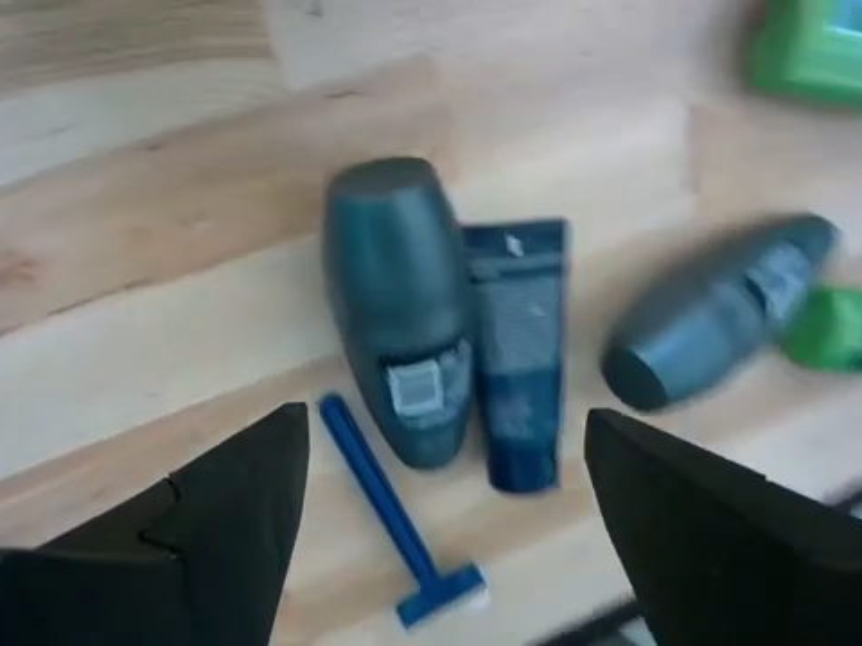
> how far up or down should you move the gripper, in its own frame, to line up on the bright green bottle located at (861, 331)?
Down 3.0 cm
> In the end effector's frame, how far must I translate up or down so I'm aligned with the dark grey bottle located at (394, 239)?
Up 2.3 cm
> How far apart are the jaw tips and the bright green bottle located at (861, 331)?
23.4 cm
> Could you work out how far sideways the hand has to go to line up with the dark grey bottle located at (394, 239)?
Left 1.1 cm
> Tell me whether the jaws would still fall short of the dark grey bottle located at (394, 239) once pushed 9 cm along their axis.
No
